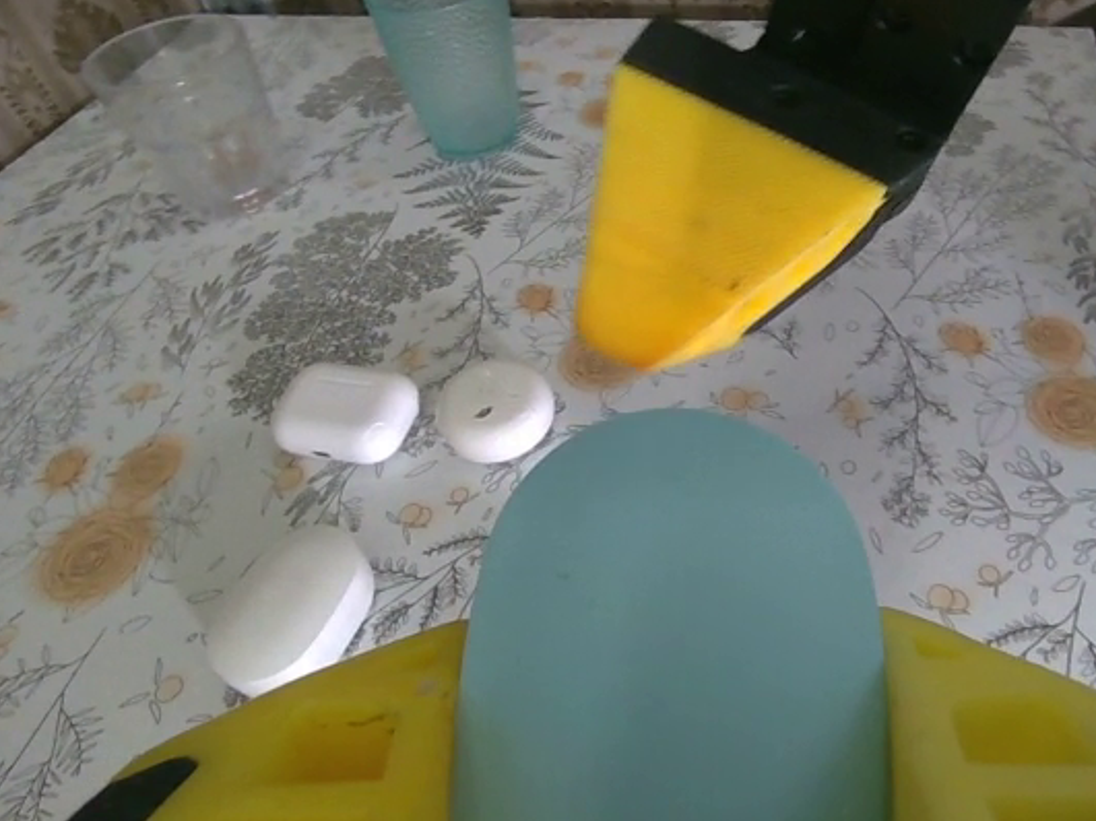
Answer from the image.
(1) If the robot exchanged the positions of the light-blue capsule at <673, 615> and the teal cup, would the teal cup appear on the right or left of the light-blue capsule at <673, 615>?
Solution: right
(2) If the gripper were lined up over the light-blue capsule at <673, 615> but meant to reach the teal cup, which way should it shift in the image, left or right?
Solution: left
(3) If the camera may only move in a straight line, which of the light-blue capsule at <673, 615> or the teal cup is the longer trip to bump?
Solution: the teal cup
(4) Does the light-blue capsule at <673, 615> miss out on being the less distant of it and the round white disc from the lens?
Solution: no
